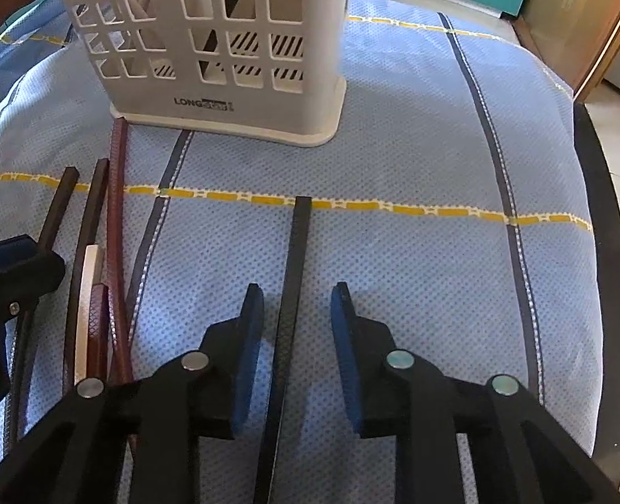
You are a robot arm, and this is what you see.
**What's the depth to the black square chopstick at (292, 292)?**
about 133 mm

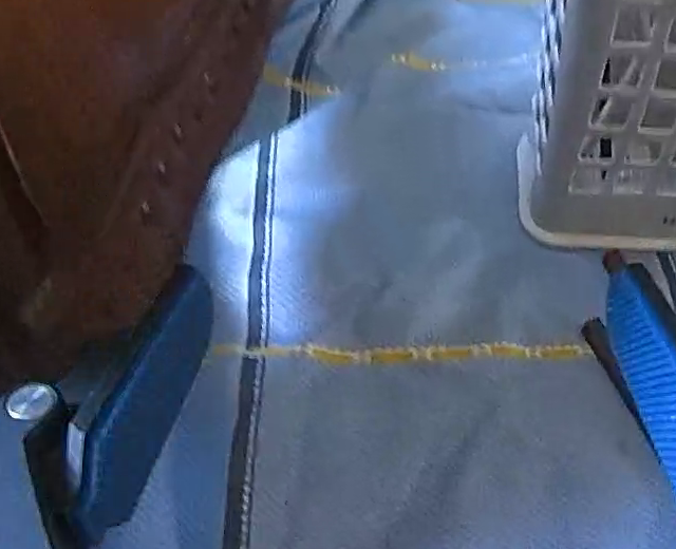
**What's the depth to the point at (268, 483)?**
about 201 mm

